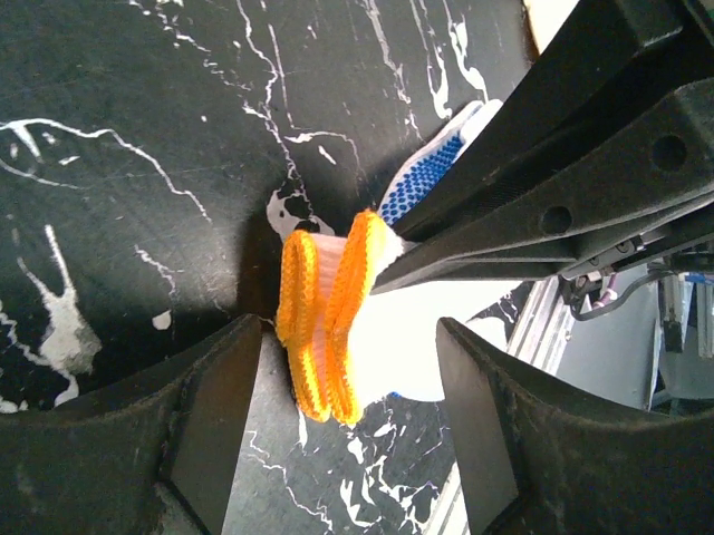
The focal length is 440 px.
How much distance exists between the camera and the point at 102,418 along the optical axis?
0.06 meters

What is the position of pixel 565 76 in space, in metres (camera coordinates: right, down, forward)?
(0.056, -0.051, 0.112)

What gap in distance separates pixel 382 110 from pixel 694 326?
139.2cm

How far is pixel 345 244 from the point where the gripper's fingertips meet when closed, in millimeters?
28

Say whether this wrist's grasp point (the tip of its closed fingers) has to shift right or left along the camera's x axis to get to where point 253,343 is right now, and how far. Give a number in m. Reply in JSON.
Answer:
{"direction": "left", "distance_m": 0.030}

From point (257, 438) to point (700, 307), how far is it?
1400mm

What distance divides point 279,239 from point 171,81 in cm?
6.1

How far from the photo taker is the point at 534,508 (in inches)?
2.82

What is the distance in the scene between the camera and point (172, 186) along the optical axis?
13.0 cm

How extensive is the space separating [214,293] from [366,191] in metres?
0.09

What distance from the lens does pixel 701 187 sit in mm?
91

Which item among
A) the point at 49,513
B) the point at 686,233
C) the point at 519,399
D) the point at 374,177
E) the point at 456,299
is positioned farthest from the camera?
the point at 456,299

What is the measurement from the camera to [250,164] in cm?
15.0

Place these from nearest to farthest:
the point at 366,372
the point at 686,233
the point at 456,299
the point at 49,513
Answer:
the point at 49,513, the point at 686,233, the point at 366,372, the point at 456,299

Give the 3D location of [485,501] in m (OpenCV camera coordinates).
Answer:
(0.030, 0.050, 0.095)

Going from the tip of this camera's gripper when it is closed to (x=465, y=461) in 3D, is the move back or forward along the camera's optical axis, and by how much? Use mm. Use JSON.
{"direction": "back", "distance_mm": 38}

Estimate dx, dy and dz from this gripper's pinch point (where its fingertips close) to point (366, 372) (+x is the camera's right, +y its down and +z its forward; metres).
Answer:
(0.008, 0.021, 0.021)

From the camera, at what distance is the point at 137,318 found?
12.4 cm

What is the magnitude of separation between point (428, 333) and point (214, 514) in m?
0.13

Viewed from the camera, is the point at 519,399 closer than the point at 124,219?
Yes

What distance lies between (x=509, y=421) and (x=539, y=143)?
0.08 metres

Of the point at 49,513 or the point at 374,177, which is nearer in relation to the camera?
the point at 49,513

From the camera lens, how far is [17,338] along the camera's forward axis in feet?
0.34

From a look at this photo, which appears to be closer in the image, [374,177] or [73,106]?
[73,106]

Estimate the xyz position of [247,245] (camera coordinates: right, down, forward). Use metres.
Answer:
(-0.035, -0.009, 0.151)

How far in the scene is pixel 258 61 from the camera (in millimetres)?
151

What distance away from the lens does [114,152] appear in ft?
0.39
